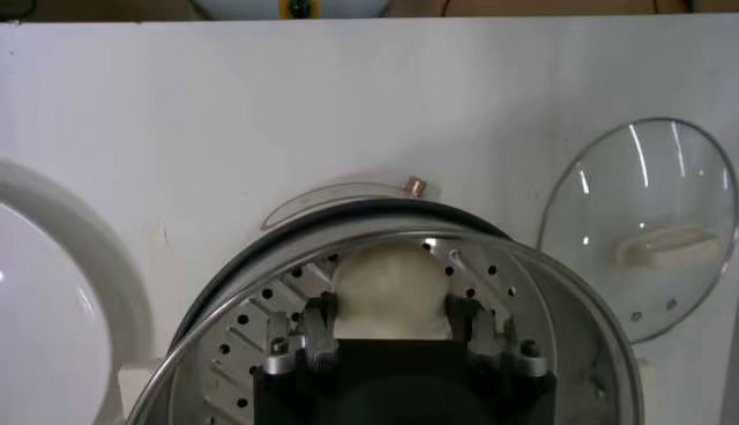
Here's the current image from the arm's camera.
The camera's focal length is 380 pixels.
Between the spot at pixel (178,122) and the steamer seen at (555,312), the more distant from the lens is the spot at pixel (178,122).
In the comparison between the spot at pixel (260,278) and the baozi seen at (392,283), the closer to the camera is the spot at pixel (260,278).
The distance between the lens and the spot at pixel (146,184) is 34.7cm.
The image puts the spot at pixel (439,144) at a depth of 39.8cm.
